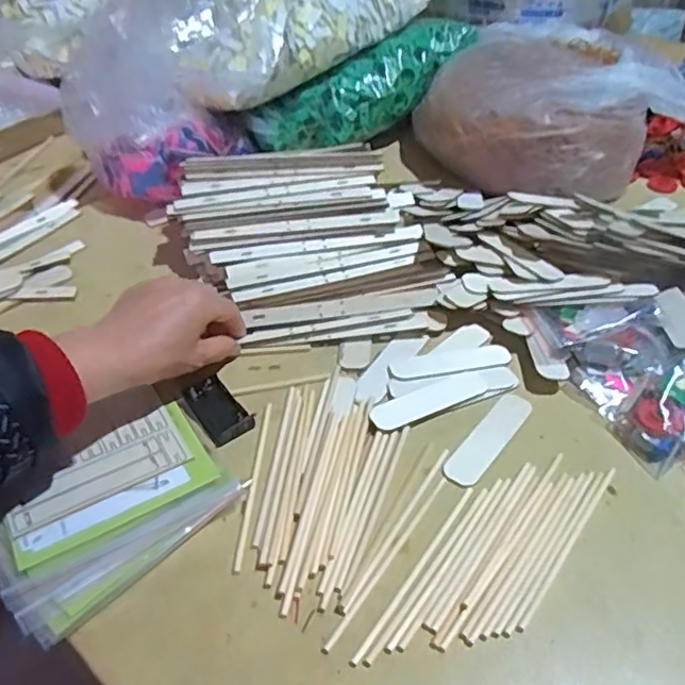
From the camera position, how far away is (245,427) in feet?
1.580

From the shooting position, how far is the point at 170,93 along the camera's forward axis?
2.236 ft

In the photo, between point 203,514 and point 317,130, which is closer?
point 203,514

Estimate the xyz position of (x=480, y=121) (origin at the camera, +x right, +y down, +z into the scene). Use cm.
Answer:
(14.6, -22.9, 68.9)

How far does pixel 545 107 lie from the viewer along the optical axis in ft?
2.198

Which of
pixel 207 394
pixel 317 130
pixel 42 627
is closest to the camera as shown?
pixel 42 627

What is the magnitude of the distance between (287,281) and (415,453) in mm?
215

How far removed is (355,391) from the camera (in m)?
0.509

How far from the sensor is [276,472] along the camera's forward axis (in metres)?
0.449

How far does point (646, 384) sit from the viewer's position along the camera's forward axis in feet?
1.592

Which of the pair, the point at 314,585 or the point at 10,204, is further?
the point at 10,204

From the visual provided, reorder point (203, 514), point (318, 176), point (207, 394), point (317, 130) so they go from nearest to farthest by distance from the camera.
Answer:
point (203, 514)
point (207, 394)
point (318, 176)
point (317, 130)

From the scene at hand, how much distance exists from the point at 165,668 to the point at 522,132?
59.8 centimetres

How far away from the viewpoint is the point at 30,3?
0.897 meters

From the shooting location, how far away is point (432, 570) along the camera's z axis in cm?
39.0

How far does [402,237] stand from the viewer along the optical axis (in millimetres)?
624

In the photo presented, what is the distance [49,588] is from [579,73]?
70.1cm

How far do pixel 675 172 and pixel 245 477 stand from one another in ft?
2.118

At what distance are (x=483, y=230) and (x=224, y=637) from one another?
0.443 m

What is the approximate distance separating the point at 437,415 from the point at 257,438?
0.143 m

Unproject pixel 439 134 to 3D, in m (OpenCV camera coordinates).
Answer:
(0.111, -0.232, 0.740)

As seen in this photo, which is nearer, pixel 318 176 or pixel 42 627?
pixel 42 627

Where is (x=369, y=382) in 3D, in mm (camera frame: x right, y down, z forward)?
(23, 35, 519)
